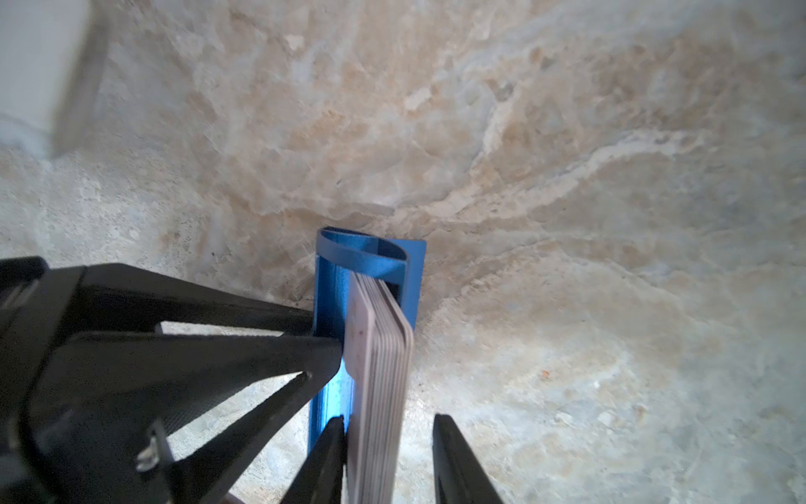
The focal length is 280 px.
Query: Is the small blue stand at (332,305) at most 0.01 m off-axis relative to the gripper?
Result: Nope
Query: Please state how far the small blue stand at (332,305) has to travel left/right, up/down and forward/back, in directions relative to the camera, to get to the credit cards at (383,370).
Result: Right by 0.022 m, down by 0.008 m, back by 0.052 m
